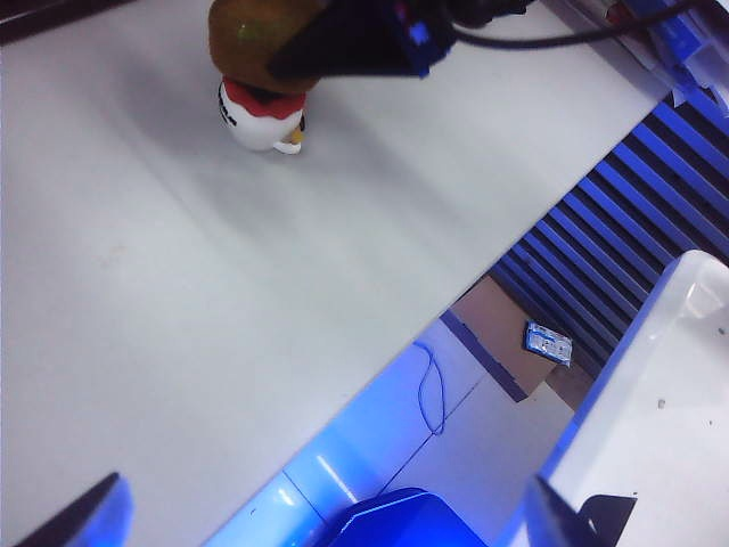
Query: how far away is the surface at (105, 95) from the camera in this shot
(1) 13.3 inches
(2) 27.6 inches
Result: (1)
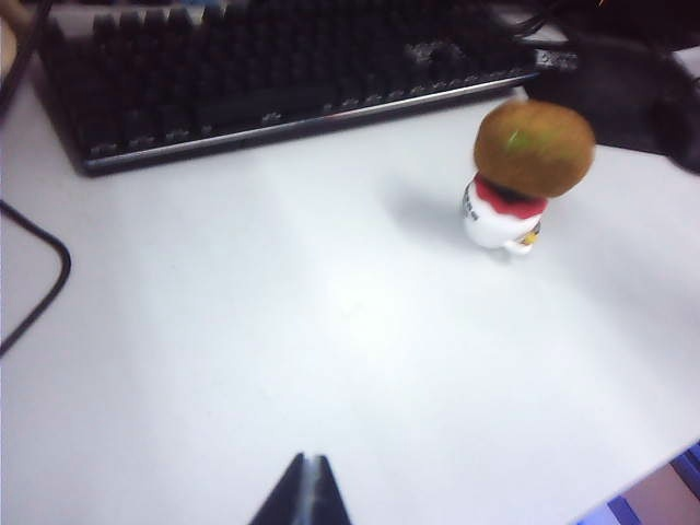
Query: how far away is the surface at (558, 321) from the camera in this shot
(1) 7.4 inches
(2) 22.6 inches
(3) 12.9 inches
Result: (3)
